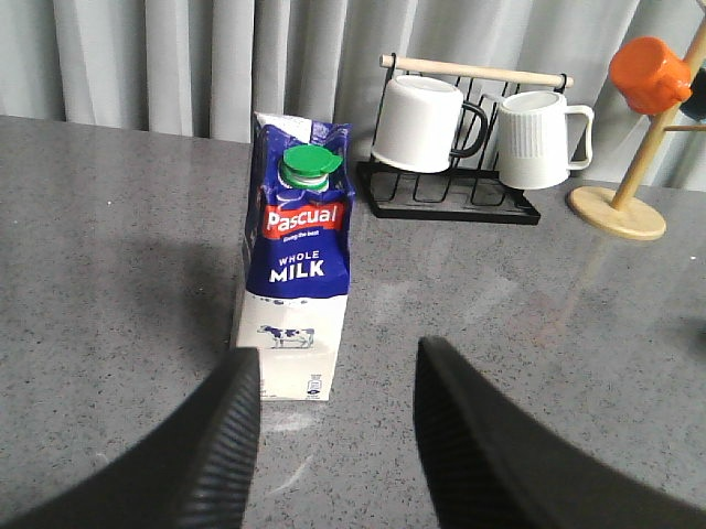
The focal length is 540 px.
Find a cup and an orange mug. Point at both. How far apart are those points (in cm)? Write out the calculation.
Cup: pixel (420, 110), depth ~ 58.0 cm
Orange mug: pixel (653, 79), depth ~ 62.1 cm
Difference in the image plane ~ 27.3 cm
Depth difference = 62.1 - 58.0 = 4.1 cm
Straight-line distance = sqrt(difference in the image plane**2 + depth difference**2) = sqrt(27.3**2 + 4.1**2) = 27.6 cm
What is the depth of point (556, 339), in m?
0.525
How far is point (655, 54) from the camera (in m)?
0.620
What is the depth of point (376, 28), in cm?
73.3
